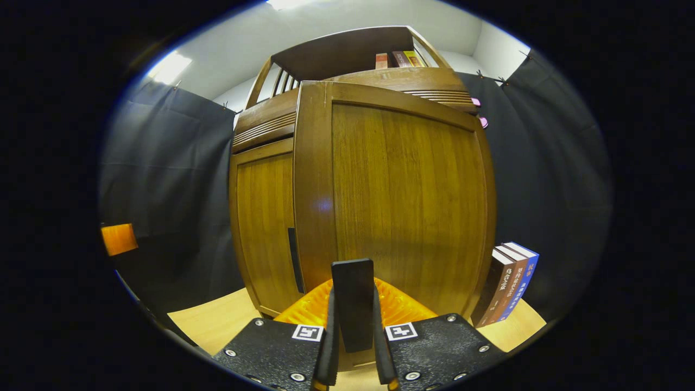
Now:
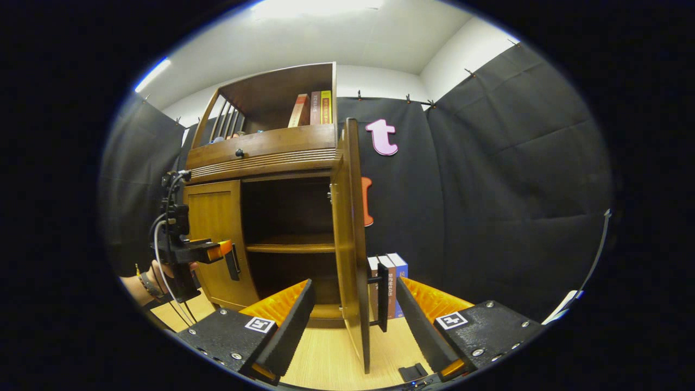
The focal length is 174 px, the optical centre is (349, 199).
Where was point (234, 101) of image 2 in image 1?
[292, 70]
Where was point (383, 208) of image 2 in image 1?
hidden
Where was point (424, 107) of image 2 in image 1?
[498, 84]
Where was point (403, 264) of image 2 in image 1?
[533, 255]
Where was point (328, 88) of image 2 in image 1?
[409, 49]
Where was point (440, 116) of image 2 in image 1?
[516, 93]
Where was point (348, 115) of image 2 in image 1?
hidden
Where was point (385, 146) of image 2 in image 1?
hidden
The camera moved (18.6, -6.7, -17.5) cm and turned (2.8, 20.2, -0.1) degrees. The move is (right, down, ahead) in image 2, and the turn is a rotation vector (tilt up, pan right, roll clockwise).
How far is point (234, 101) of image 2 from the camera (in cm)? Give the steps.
Match in image 1: (292, 70)
Lens distortion: too large to triangulate
Estimated depth ≈ 69.3 cm
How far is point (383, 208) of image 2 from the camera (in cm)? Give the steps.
Match in image 1: hidden, so can't triangulate
Estimated depth ≈ 104.4 cm
